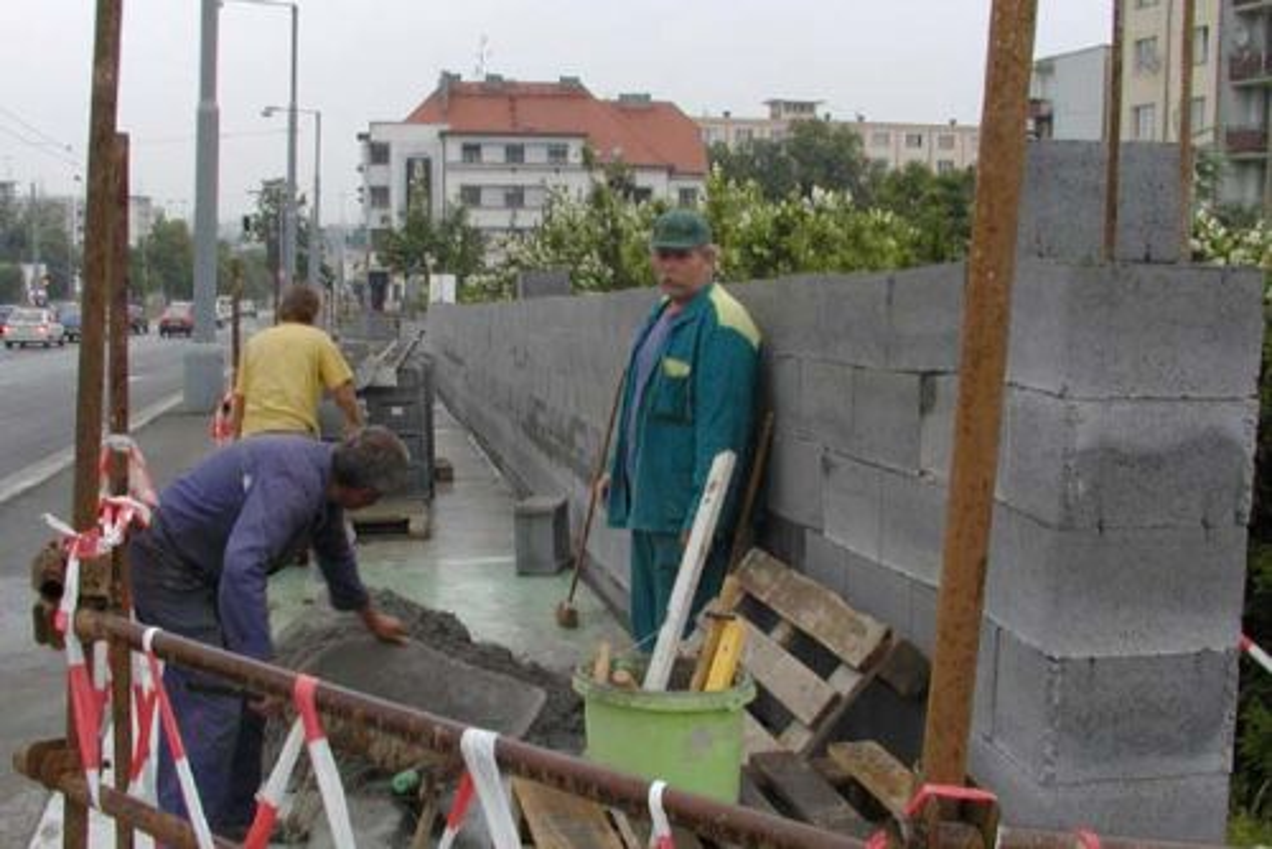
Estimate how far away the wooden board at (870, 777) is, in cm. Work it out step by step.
Endpoints: (828, 744), (906, 805)
Real span ≈ 26.6 cm
Span in pixels = √((906 - 828)² + (805 - 744)²) = 99 px
Focal length ≈ 1490 px
Distance = focal length · real span / span in pixels = 1490 · 26.6 / 99 = 400.3 cm
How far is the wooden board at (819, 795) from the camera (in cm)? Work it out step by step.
Endpoints: (772, 751), (862, 839)
Real span ≈ 33.3 cm
Span in pixels = √((862 - 772)² + (839 - 751)²) = 126 px
Distance = focal length · real span / span in pixels = 1490 · 33.3 / 126 = 393.8 cm
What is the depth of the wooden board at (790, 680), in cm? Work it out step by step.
Endpoints: (746, 627), (835, 699)
Real span ≈ 35.0 cm
Span in pixels = √((835 - 746)² + (699 - 627)²) = 114 px
Distance = focal length · real span / span in pixels = 1490 · 35.0 / 114 = 457.5 cm
